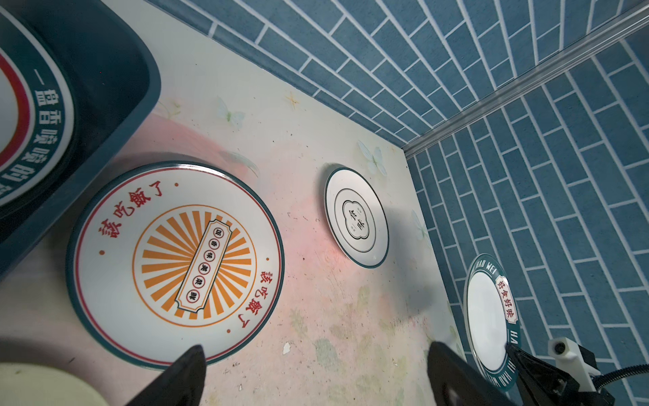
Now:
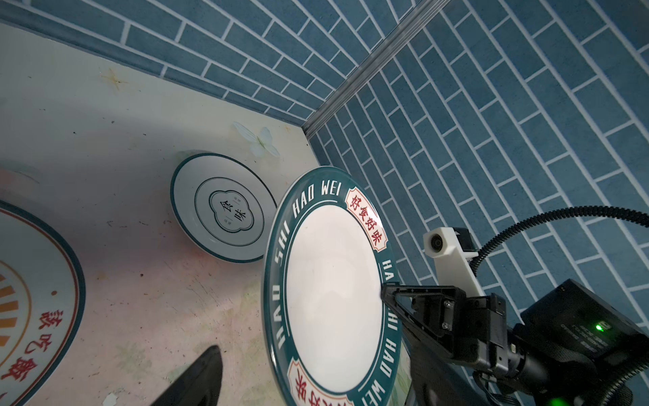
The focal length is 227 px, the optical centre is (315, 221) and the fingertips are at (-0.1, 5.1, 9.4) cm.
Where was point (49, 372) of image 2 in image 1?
[269, 314]
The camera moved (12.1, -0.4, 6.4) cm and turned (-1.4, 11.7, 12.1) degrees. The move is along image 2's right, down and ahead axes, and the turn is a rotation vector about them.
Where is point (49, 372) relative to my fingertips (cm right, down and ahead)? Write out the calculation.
In image 1: (269, 314)
Lens distortion: small
Without the rotation = (269, 314) rotated by (1.4, -11.7, -12.1) degrees = (241, 325)
Parallax in x = 241 - 49 = 192 px
Pixels from centre = 241 - 315 = -74 px
Depth = (focal length × move right - pixels from centre × move ahead) / parallax = (227 × 12.1 - (-74) × 6.4) / 192 = (2746.7 - (-473.6)) / 192 = 3220.3 / 192 = 16.8 cm
Right of the camera ≈ -19.9 cm
Down from the camera ≈ 10.4 cm
From the fingertips = (right, down, depth) - fingertips = (-19.9, 10.4, 16.8) - (-0.1, 5.1, 9.4) = (-19.8, 5.3, 7.4) cm
Between the fingers? no
